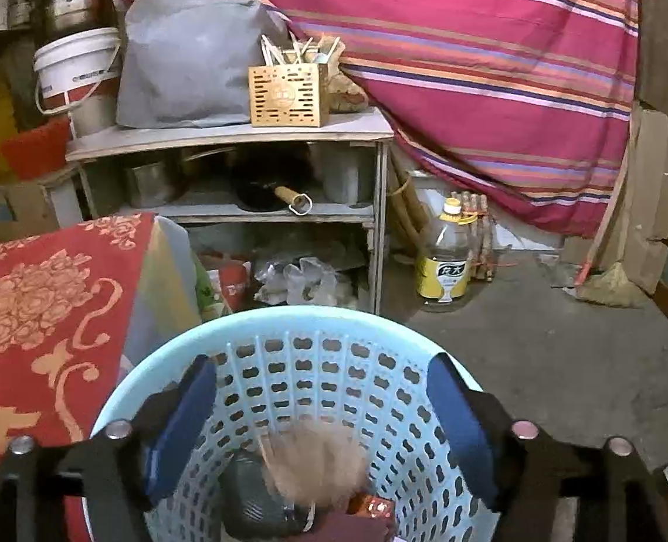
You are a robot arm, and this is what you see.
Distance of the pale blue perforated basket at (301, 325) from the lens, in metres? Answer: 0.281 m
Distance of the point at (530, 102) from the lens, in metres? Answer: 0.917 m
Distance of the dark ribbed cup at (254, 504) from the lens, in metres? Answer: 0.265 m
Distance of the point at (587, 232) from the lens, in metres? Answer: 1.183 m
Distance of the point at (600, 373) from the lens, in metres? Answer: 0.799 m
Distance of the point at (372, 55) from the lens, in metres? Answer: 0.871 m
